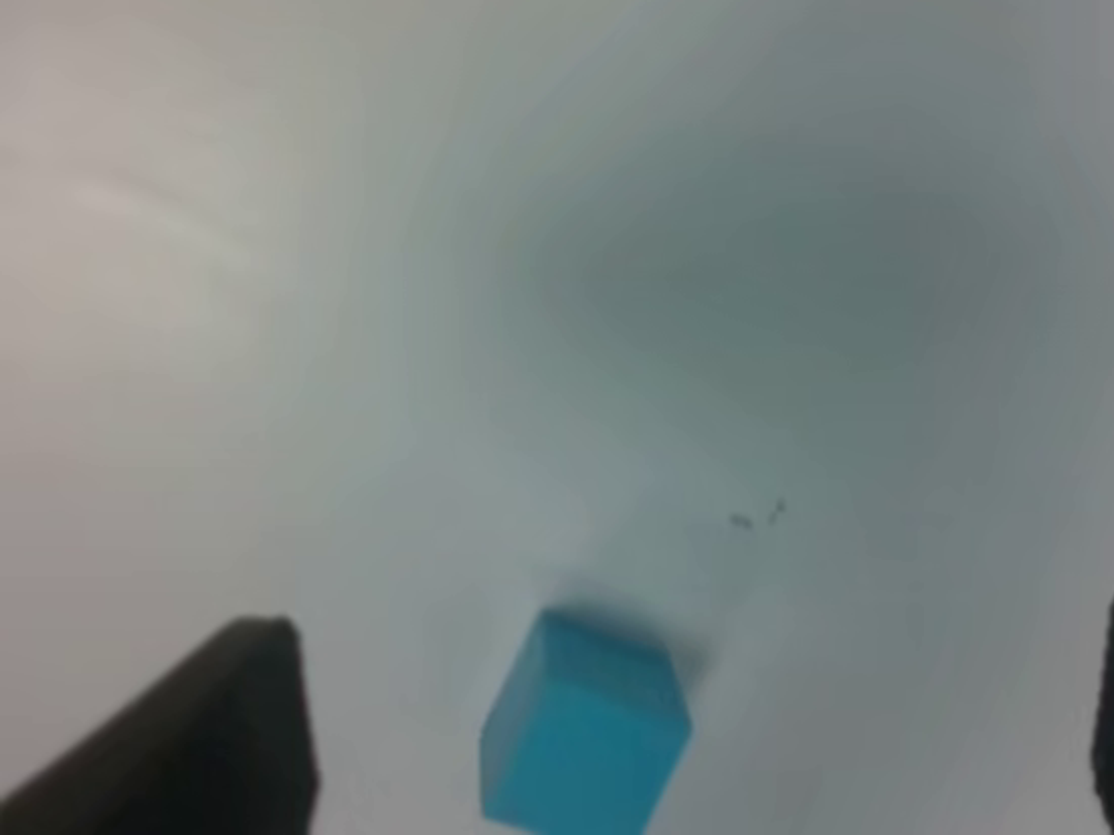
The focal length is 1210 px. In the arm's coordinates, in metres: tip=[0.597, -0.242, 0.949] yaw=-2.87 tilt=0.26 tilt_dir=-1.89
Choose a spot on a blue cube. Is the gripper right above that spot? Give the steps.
Blue cube: at (587, 724)
Where the gripper would land: (545, 343)
Error right in the image ≈ 0.006 m
Error up in the image ≈ -0.089 m
Image right, in the arm's axes = (cos(yaw), sin(yaw)) = (cos(-2.87), sin(-2.87)) = (-0.963, -0.268)
Image up, in the arm's axes = (-sin(yaw), cos(yaw)) = (0.268, -0.963)
Move = error right × image right + error up × image up = 0.006 × (-0.963, -0.268) + (-0.089) × (0.268, -0.963) = (-0.030, 0.084) m
New position = tip + move = (0.597, -0.242) + (-0.030, 0.084) = (0.567, -0.158) m
Length of the move = √((-0.030)² + 0.084²) = 0.089 m
Lined up (within 0.02 m)? 0.089 ≥ 0.02, so no
